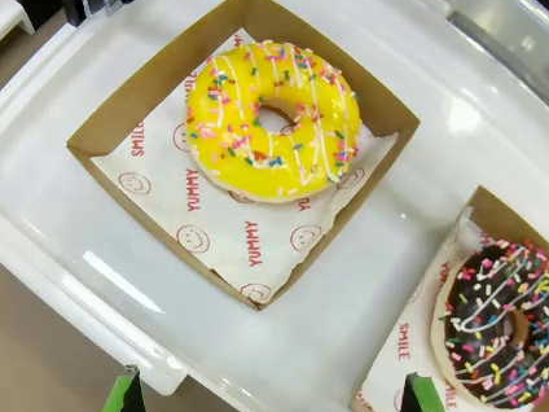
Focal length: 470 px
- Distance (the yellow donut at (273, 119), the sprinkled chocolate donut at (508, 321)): 6.9 in.
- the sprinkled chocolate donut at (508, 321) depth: 9.4 in.
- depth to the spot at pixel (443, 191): 11.0 in.
